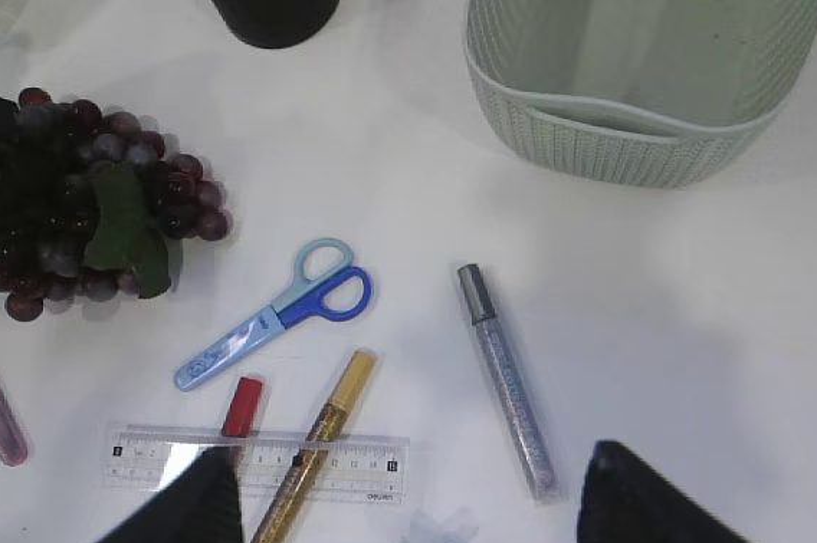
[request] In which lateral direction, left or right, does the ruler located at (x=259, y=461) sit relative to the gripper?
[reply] Left, no doubt.
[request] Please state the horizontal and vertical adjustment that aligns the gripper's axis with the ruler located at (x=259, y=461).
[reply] Move the gripper 3 in left and 6 in down.
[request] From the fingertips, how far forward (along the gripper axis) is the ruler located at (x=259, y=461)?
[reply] 8 in forward.
